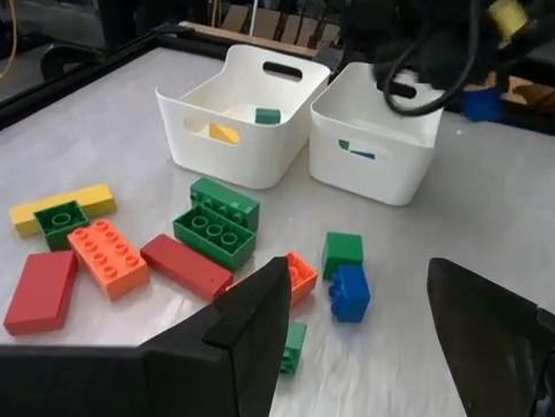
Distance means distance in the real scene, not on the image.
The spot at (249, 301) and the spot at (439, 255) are 32 centimeters apart.
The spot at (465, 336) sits 8 centimeters from the camera.
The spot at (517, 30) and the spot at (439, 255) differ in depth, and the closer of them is the spot at (517, 30).
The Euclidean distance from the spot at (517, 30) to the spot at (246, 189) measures 29 centimeters.
